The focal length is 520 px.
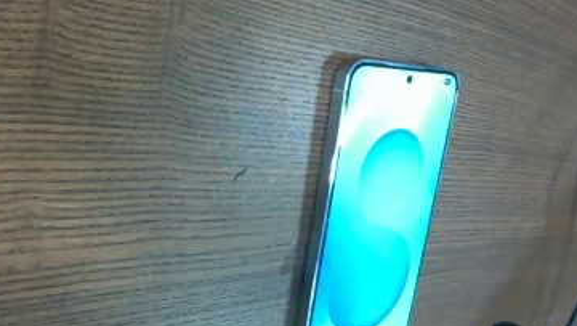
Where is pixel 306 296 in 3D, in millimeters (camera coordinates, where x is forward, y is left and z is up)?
(215, -7, -55)

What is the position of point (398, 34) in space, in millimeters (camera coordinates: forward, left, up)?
(217, -44, 52)

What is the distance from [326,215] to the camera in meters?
0.21

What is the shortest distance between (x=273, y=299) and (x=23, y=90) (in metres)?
0.12

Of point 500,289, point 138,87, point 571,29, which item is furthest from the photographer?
point 500,289

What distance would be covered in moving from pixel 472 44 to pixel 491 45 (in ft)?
0.06

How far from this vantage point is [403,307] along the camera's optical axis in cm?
25.5

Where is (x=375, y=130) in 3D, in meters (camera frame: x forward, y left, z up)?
(0.210, -0.034, 0.013)

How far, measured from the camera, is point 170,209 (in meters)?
0.17

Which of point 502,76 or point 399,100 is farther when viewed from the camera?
point 502,76

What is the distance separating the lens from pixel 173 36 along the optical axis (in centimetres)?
15.2

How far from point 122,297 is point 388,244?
12.0cm

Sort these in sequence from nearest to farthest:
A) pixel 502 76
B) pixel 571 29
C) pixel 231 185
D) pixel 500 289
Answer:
pixel 231 185 → pixel 502 76 → pixel 571 29 → pixel 500 289

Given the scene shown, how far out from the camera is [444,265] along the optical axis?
0.29 meters

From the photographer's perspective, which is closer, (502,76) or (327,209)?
(327,209)

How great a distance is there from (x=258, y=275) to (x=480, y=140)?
14.7 centimetres

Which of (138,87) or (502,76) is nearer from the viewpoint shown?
(138,87)

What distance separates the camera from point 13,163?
131mm

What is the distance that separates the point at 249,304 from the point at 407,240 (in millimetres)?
82

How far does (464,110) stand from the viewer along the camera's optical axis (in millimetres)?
263

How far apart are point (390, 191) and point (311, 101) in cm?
5.7

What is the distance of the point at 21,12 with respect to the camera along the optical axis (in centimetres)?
12.4

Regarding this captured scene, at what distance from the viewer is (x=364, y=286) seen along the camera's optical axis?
23.1 cm
